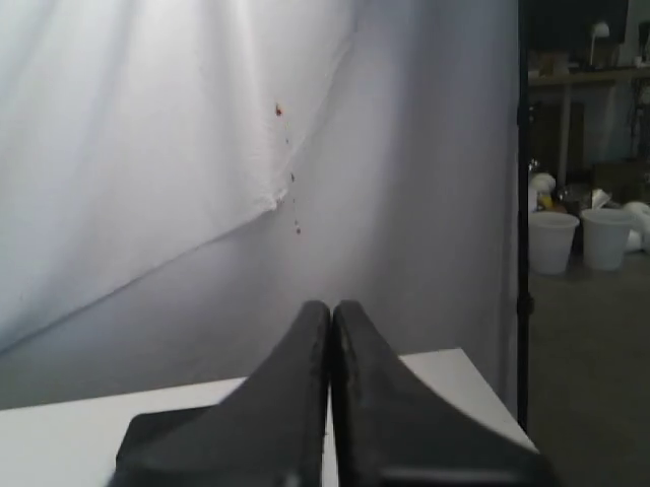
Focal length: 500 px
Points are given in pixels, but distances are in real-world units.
the spot at (610, 76)–the spot at (399, 390) distance - 444.1 cm
sensor-to-spot at (138, 32) distance - 87.3 cm
estimated depth of the spot at (641, 182) - 357.6 cm
viewer distance to the spot at (399, 390) - 7.7 cm
